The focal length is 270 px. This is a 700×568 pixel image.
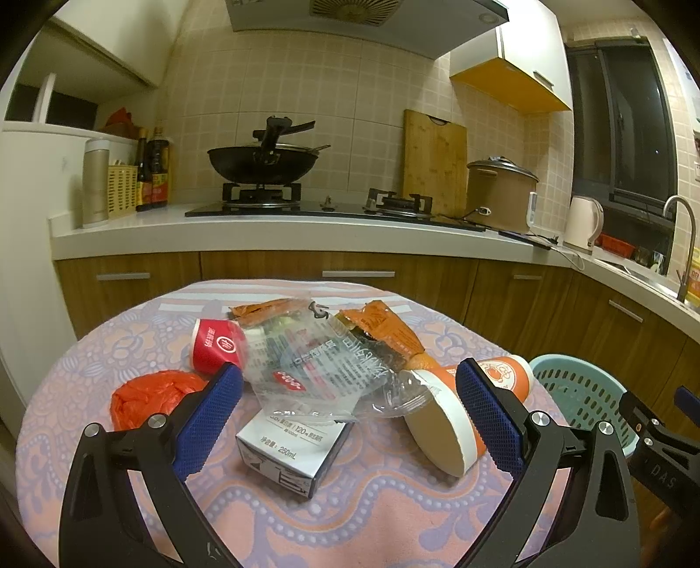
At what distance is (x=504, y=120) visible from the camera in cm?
102.4

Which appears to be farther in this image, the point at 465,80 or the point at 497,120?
the point at 497,120

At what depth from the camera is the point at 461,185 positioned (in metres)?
1.05

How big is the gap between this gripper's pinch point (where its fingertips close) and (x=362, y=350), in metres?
0.08

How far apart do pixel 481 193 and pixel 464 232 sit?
1.143 feet

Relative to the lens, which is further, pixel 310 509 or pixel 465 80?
pixel 465 80

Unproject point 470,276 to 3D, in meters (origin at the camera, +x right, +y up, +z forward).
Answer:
(0.284, 0.030, 0.591)

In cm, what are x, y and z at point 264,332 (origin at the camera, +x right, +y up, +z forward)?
(-8.4, -4.2, 25.3)

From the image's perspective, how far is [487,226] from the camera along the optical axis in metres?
0.78

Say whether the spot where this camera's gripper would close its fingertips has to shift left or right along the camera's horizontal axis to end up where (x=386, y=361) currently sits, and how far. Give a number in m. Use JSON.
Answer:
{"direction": "right", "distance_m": 0.029}

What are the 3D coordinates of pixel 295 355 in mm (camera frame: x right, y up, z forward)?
(-45, -55, 214)

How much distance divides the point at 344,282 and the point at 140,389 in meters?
0.41

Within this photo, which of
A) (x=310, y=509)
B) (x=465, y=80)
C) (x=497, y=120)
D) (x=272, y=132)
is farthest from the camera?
(x=497, y=120)

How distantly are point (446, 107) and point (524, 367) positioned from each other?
47.04 inches

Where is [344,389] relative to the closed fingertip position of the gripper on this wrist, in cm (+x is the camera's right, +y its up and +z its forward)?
(-0.4, -3.6, 5.1)

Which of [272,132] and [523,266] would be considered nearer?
[272,132]

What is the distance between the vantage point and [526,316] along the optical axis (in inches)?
28.01

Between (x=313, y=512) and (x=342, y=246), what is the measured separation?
0.41m

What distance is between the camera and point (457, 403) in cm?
16.4

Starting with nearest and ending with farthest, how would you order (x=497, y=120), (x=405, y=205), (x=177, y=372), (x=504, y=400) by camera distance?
(x=504, y=400) → (x=177, y=372) → (x=405, y=205) → (x=497, y=120)

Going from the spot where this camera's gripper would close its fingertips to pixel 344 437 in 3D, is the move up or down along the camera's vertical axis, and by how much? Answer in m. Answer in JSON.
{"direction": "down", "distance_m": 0.075}

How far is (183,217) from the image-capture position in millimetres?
456

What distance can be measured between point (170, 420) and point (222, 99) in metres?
1.11

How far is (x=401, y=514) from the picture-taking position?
0.422 feet

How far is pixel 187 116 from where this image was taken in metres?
0.73

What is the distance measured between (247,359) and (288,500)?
0.415 ft

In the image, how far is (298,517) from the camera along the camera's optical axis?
121mm
